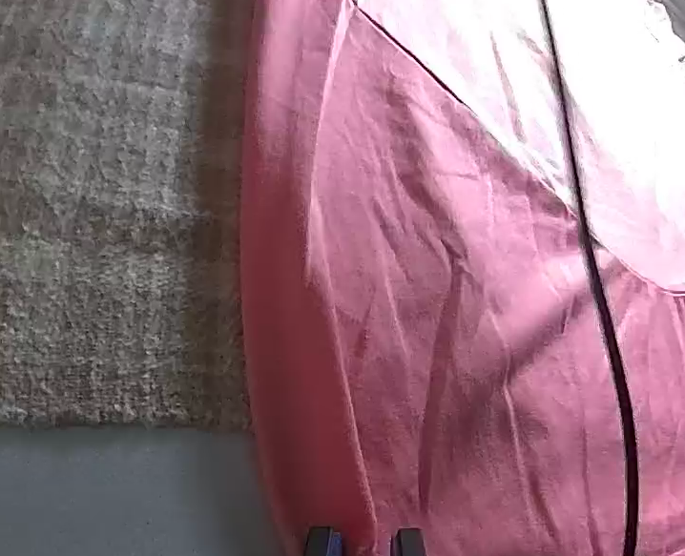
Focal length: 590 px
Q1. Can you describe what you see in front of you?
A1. A large piece of creased pink fabric fills the middle and right of the view, with a dark cord or strap running down over it and bright light washing out the upper right. To the left is a fuzzy, pale textile with a faint plaid pattern, and below that is a plain grey surface. The tips of my gripper show at the bottom edge.

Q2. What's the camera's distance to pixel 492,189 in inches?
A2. Roughly 8.7 inches from the viewpoint.

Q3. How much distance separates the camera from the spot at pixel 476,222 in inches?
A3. 8.2 inches.

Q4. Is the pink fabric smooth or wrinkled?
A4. It is wrinkled, with creases running across much of it.

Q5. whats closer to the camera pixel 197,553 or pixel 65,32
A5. Pixel 197,553, I think.

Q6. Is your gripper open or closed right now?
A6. My gripper looks open, with a gap between its two dark fingertips.

